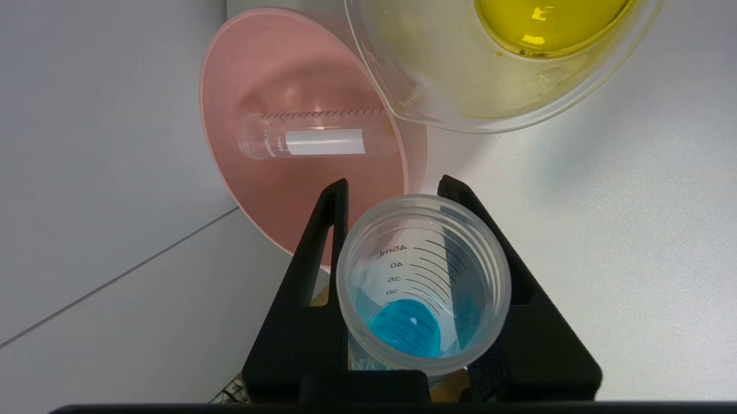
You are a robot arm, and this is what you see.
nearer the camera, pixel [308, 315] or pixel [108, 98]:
Pixel [308, 315].
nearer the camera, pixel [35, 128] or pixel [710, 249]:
Pixel [710, 249].
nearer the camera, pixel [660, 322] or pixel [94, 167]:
Pixel [660, 322].
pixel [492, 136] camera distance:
9 inches.
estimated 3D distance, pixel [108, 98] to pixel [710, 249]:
14 inches.
